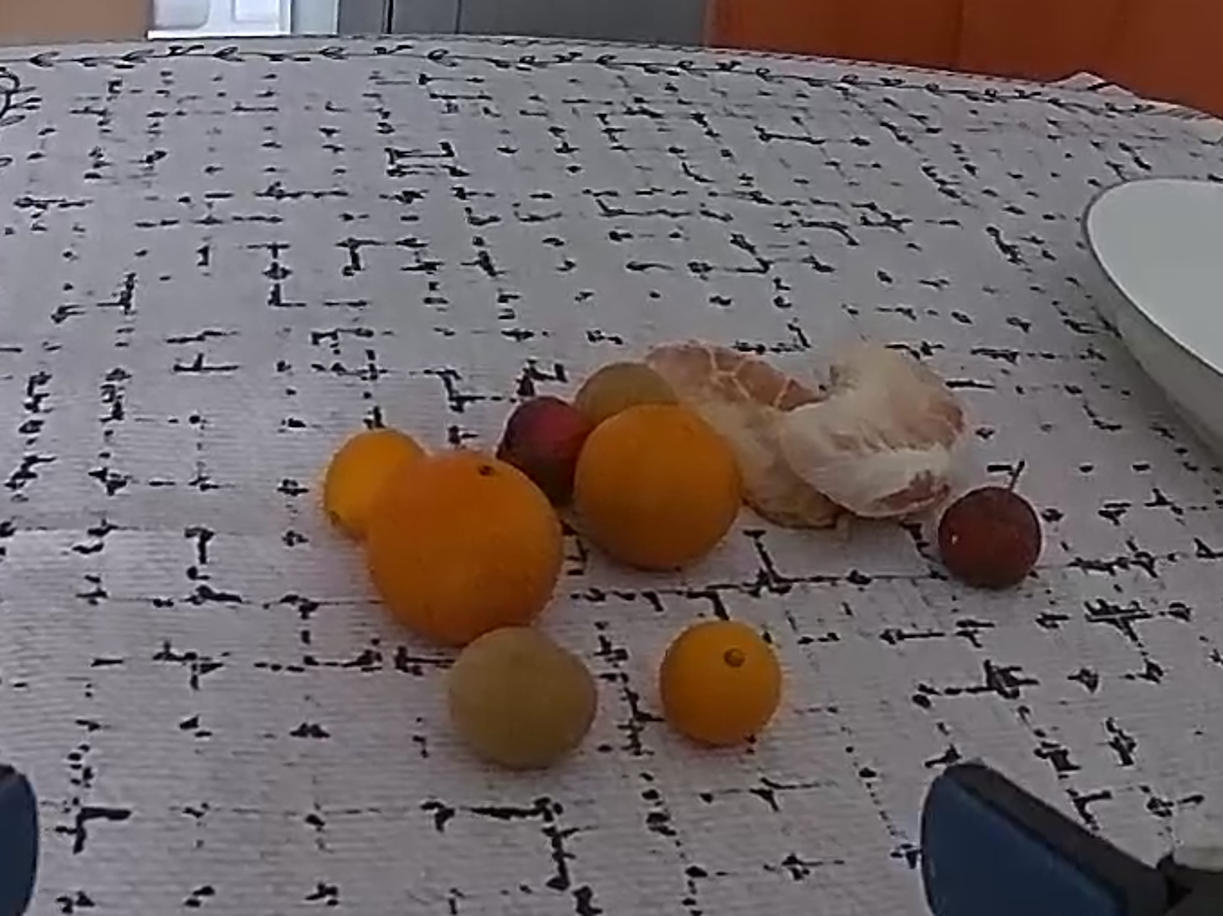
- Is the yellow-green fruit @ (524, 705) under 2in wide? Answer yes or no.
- yes
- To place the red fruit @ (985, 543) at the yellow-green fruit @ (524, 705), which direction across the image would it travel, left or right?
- left
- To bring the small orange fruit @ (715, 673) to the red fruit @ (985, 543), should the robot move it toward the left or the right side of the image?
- right
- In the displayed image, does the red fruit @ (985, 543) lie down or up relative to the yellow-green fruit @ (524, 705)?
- up
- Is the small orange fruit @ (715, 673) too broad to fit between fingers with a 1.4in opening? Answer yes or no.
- no
